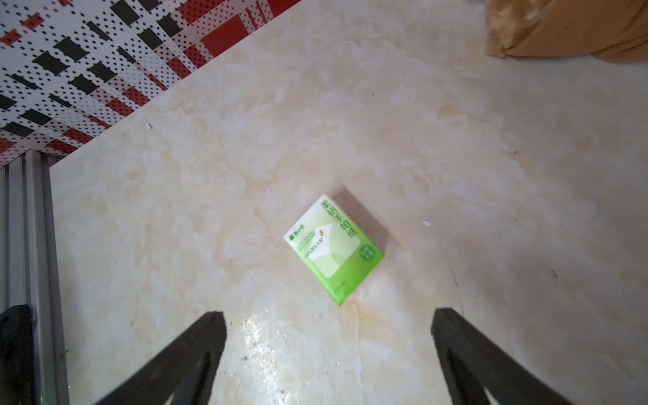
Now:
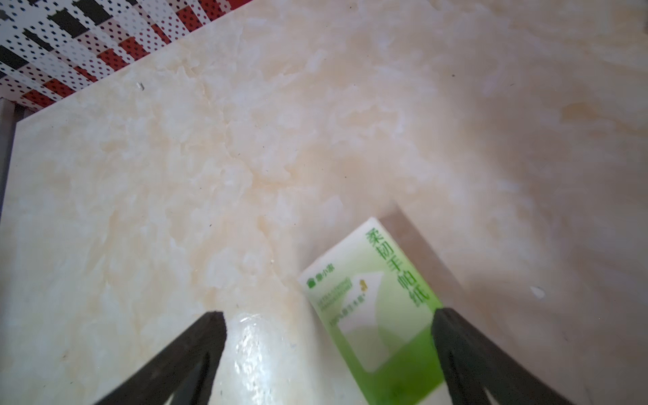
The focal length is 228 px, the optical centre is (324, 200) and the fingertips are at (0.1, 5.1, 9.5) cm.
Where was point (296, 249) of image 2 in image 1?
[282, 224]
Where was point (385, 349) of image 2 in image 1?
[336, 263]
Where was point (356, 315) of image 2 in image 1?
[318, 250]
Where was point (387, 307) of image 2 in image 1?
[335, 242]
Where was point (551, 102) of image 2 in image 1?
[431, 106]
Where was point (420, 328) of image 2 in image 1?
[354, 249]
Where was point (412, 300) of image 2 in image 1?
[348, 235]
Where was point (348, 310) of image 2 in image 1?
[314, 248]
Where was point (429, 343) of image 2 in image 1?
[359, 255]
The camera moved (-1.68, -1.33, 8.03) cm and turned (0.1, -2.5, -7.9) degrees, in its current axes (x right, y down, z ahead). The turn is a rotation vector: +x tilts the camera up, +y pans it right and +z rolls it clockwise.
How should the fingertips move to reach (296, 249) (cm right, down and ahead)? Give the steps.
Match in image 1: (282, 224)
Lens distortion: small
Corrected for the turn = (282, 224) rotated by (-0.1, 2.5, 7.9) degrees = (289, 219)
Parallax in y = 219 − 249 = -30 px
Pixels from centre = 219 − 200 = 19 px
Depth = (focal length × move down − pixels from centre × move ahead) ÷ parallax = (228 × (-1.33) − 19 × 8.03) ÷ (-30) = (-303.24 − 152.57) ÷ (-30) = -455.81 ÷ (-30) = 15.2 cm
Right of the camera ≈ -1.9 cm
Down from the camera ≈ 3.1 cm
Offset = (right, down, depth) − fingertips = (-1.9, 3.1, 15.2) − (0.1, 5.1, 9.5) = (-2.0, -2.0, 5.7) cm
Between the fingers? no
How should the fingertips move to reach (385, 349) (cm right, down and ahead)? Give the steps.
Match in image 1: (336, 263)
Lens distortion: small
Corrected for the turn = (336, 263) rotated by (-0.1, 2.5, 7.9) degrees = (337, 265)
Parallax in y = 265 − 349 = -84 px
Pixels from centre = 265 − 200 = 65 px
Depth = (focal length × move down − pixels from centre × move ahead) ÷ parallax = (228 × (-1.33) − 65 × 8.03) ÷ (-84) = (-303.24 − 521.95) ÷ (-84) = -825.19 ÷ (-84) = 9.8 cm
Right of the camera ≈ 2.6 cm
Down from the camera ≈ 6.0 cm
Offset = (right, down, depth) − fingertips = (2.6, 6.0, 9.8) − (0.1, 5.1, 9.5) = (2.5, 0.9, 0.3) cm
Between the fingers? maybe
